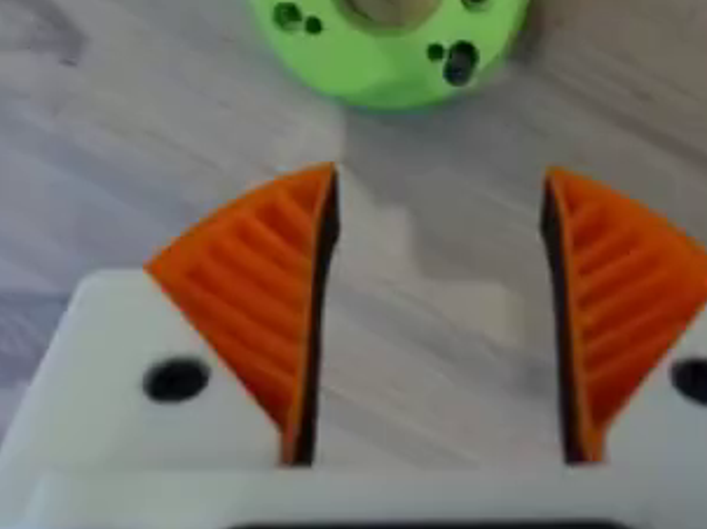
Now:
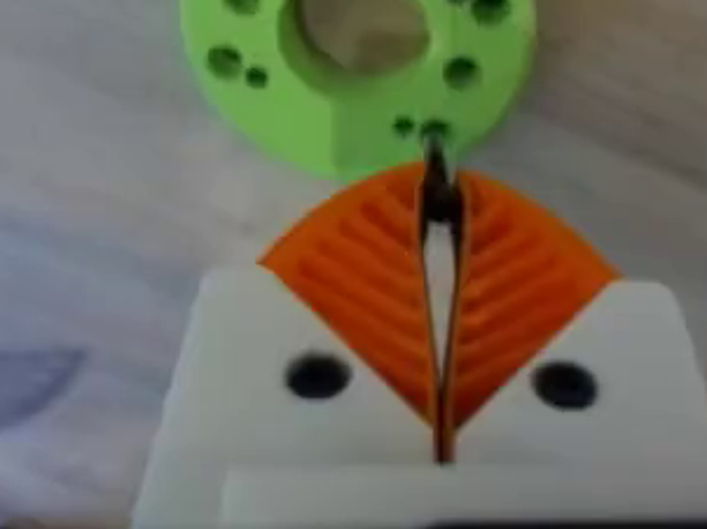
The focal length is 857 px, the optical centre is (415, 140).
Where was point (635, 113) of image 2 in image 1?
[626, 87]
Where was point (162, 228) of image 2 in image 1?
[213, 174]
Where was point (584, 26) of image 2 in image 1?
[587, 7]
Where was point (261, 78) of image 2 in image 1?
[324, 23]
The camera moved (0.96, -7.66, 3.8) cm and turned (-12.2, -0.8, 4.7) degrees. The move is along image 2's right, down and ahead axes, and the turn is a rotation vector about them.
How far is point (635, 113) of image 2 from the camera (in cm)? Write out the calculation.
Match in image 1: (626, 87)
Lens distortion: small
Corrected for the turn = (626, 87) rotated by (12.2, 0.8, -4.7) degrees = (634, -121)
Shift in y = -121 - 113 = -234 px
Pixels from centre = -121 - 140 = -261 px
Depth = (focal length · move down - pixels from centre · move ahead) / shift = (857 · (-7.66) - (-261) · 3.8) / (-234) = (-6564.62 - (-991.8)) / (-234) = -5572.82 / (-234) = 23.8 cm
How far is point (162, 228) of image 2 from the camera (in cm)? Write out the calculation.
Match in image 1: (213, 174)
Lens distortion: small
Corrected for the turn = (213, 174) rotated by (12.2, 0.8, -4.7) degrees = (219, 7)
Shift in y = 7 - 228 = -221 px
Pixels from centre = 7 - 140 = -133 px
Depth = (focal length · move down - pixels from centre · move ahead) / shift = (857 · (-7.66) - (-133) · 3.8) / (-221) = (-6564.62 - (-505.4)) / (-221) = -6059.22 / (-221) = 27.4 cm
